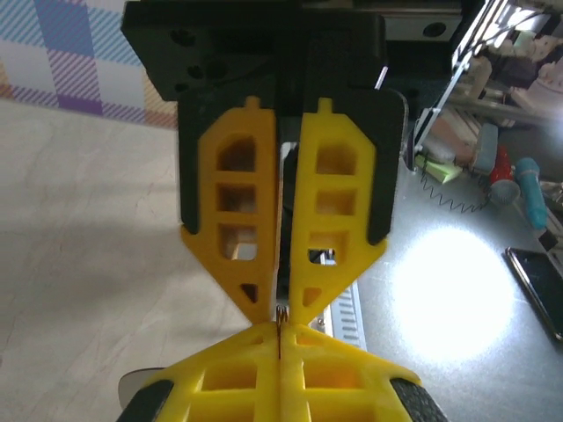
In the real scene, the spot at (21, 57) and the spot at (113, 120) are separated by 21.7 centimetres, point to point.
The range offset of the spot at (533, 229) beyond the spot at (142, 255) is 20.8 centimetres.
Measured from the camera, the spot at (21, 57) is 65.0 centimetres away.
The depth of the spot at (347, 327) is 42.5 centimetres.
